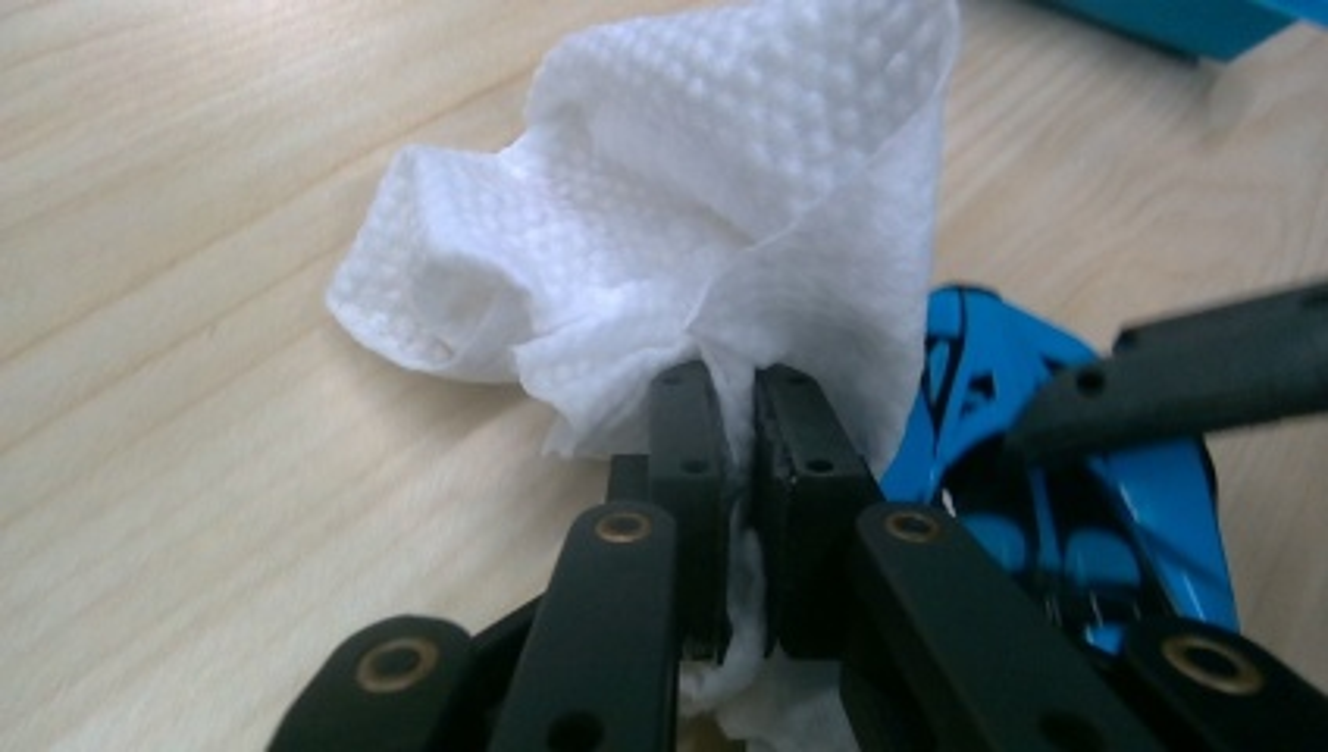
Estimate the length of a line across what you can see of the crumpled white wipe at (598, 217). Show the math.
Real size ≈ 7.8 cm
Endpoints: (373, 205), (932, 237)
Size in pixels = √((932 − 373)² + (237 − 205)²) = 560 px
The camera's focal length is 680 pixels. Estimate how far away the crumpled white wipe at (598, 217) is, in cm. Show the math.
Depth = focal length × real size / size in pixels = 680 × 7.8 / 560 = 9.5 cm
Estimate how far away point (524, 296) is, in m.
0.09
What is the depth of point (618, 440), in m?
0.09
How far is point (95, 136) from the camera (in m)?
0.11
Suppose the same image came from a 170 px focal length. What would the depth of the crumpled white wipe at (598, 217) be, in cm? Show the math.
Depth = focal length × real size / size in pixels = 170 × 7.8 / 560 = 2.4 cm
